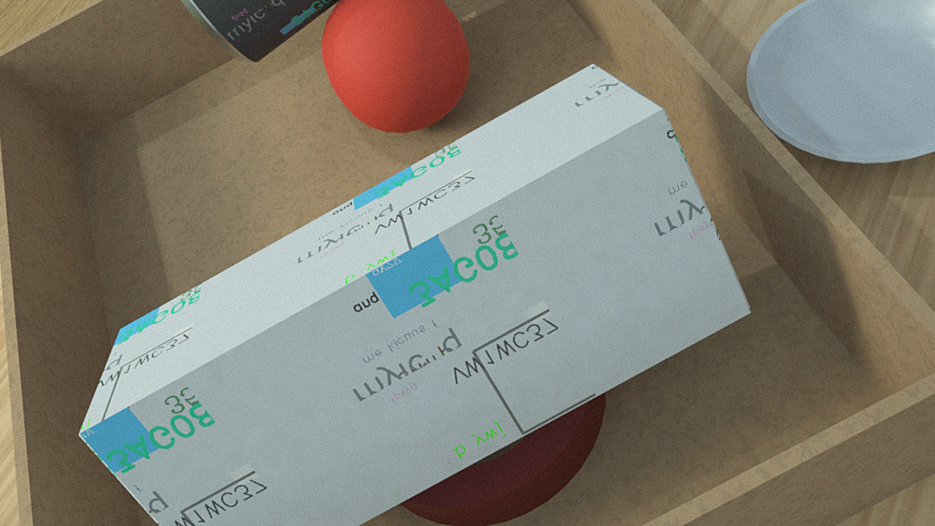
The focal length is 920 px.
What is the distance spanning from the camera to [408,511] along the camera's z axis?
36.5 centimetres

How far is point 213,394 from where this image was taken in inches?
11.01

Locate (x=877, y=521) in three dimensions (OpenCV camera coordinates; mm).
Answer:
(139, 88, 314)

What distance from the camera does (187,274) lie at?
0.47 metres

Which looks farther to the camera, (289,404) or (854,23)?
(854,23)

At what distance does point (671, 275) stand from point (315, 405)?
0.12 meters

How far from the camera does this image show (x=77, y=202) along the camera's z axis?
1.688ft

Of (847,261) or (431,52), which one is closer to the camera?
(847,261)

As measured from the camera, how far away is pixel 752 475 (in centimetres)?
26.0

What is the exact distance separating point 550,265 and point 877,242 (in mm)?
164

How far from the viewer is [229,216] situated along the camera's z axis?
0.49 meters

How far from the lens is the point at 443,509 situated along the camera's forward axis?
1.109 ft

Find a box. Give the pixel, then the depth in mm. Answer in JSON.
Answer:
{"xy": [421, 321], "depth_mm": 282}

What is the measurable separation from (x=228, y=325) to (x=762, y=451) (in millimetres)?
194

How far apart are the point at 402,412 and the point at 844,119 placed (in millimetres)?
239

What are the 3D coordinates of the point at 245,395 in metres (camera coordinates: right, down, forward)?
(-0.068, 0.040, 0.282)

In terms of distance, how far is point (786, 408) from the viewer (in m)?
0.34

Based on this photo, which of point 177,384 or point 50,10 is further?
point 50,10
